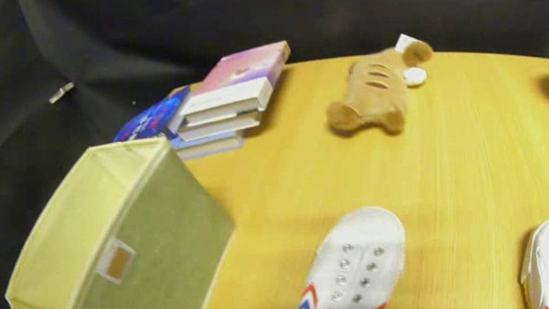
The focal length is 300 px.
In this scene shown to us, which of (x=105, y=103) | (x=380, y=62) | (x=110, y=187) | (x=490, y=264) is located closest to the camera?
(x=490, y=264)

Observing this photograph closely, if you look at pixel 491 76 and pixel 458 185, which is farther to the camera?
pixel 491 76

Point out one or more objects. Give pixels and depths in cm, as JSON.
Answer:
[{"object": "tabletop", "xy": [471, 160], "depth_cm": 34.2}]

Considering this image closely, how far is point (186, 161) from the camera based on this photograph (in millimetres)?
587

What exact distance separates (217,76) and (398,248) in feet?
1.670

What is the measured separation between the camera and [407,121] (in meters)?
0.447

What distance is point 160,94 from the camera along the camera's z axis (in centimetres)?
102.4

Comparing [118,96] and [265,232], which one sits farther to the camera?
[118,96]

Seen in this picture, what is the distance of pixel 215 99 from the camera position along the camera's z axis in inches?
20.06

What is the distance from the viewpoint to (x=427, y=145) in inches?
15.49

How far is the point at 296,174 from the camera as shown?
0.443 meters

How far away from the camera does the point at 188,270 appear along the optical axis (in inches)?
12.43

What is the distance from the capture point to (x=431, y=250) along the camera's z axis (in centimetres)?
27.4

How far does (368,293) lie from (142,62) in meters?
1.018

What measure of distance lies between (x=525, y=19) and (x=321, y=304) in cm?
81.9

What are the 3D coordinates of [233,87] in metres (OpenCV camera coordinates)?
(-0.075, -0.135, 0.525)

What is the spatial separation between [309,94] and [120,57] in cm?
73.0

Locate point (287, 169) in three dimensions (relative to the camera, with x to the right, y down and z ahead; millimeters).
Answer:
(19, 25, 460)
